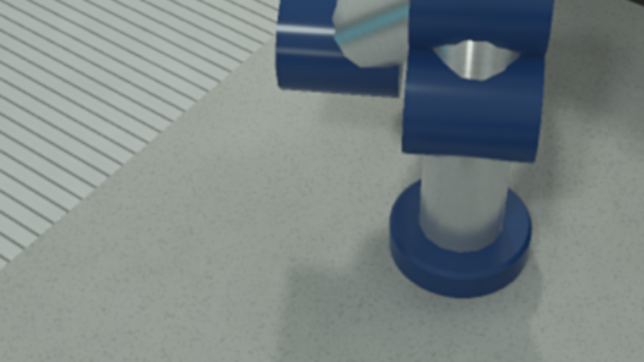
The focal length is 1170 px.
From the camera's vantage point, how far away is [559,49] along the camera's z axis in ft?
4.087

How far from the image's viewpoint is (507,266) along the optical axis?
1006 millimetres

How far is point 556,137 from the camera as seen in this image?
3.790ft

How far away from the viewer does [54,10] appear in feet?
8.074

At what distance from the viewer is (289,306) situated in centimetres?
102.2

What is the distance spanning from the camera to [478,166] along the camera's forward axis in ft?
3.070

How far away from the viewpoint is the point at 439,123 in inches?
35.12

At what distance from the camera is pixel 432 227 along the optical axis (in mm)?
1009

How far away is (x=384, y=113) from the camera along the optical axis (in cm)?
118.5
